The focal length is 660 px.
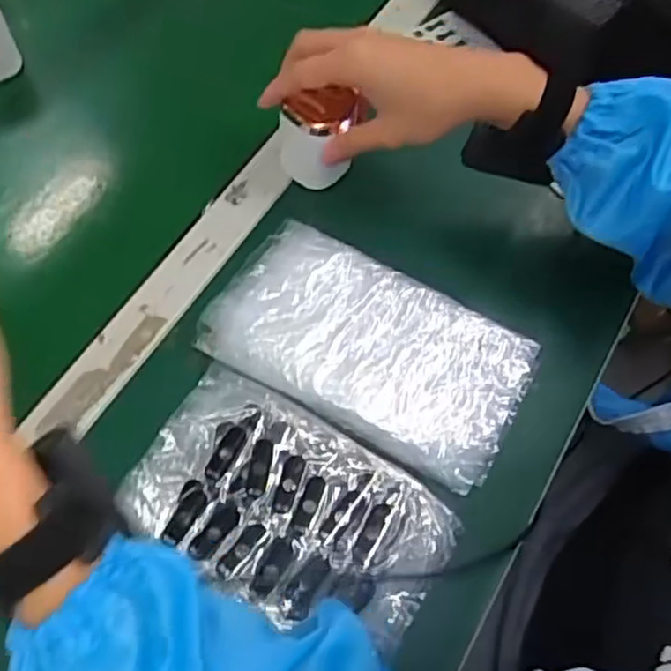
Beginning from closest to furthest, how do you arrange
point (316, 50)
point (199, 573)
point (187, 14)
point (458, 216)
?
point (199, 573) → point (316, 50) → point (458, 216) → point (187, 14)

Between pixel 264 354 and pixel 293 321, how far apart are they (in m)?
0.03

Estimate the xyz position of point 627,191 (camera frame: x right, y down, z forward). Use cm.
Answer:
(19.8, -9.6, 45.7)

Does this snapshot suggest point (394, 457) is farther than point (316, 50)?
No

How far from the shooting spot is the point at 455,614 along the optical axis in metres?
0.45

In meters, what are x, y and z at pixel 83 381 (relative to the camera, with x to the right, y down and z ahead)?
(-0.184, 0.035, 0.481)

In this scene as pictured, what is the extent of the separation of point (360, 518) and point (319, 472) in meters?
0.04

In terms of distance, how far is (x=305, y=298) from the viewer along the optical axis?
0.49 metres

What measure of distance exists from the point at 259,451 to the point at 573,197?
0.29m

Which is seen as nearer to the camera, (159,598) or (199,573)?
(159,598)

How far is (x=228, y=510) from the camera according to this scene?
1.404 ft

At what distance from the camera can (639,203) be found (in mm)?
455

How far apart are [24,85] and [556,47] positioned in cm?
50.0

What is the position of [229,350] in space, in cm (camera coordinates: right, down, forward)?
(-7.5, 1.2, 47.1)

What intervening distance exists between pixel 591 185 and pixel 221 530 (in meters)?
0.34

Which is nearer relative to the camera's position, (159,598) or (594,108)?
(159,598)

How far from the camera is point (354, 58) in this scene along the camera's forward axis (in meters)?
0.47

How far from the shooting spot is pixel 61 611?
0.26 metres

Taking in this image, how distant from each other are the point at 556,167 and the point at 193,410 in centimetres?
31.0

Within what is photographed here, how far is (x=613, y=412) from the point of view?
610mm

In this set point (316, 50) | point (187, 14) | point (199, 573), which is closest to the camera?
point (199, 573)

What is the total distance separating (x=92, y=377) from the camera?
48.1 cm

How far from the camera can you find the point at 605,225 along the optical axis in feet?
1.54
